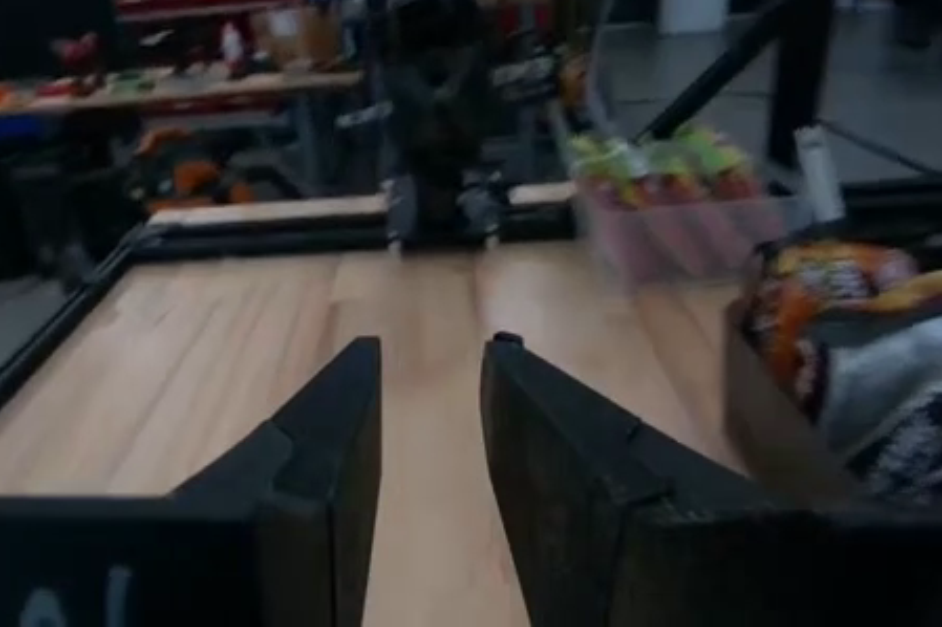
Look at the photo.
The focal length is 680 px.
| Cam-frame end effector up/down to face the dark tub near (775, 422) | down |
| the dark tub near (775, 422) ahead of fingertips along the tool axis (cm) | 21.2 |
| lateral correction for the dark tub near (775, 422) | right |
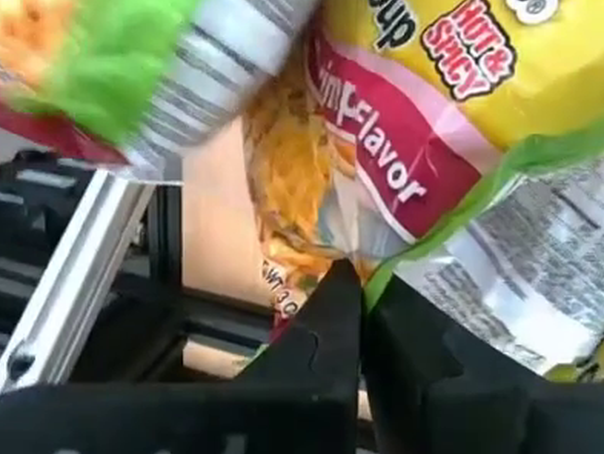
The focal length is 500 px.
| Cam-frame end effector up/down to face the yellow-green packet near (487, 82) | up |
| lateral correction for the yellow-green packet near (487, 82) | right |
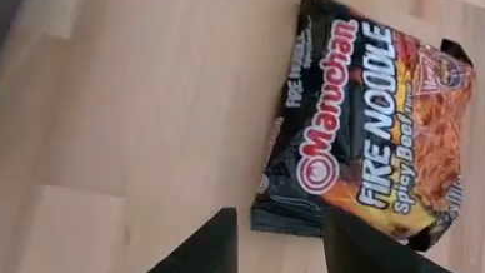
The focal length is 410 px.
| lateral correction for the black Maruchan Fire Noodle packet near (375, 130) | right |
